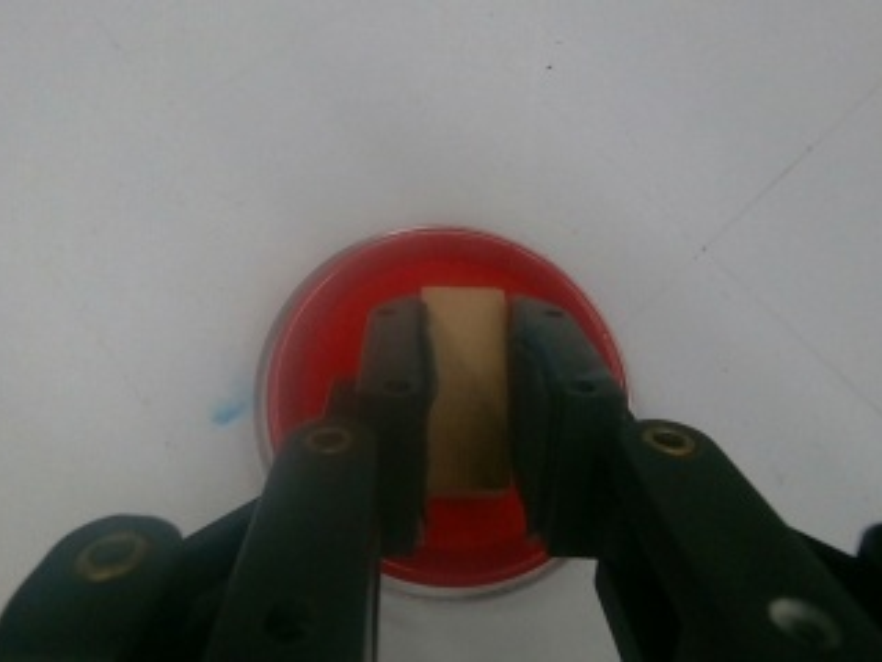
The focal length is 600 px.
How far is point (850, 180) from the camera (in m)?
0.173
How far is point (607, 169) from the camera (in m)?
0.166
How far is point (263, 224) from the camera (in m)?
0.150
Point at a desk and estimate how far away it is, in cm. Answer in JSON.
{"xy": [39, 208], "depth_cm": 14.6}
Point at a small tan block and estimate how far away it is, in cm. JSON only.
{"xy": [467, 387], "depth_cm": 9.9}
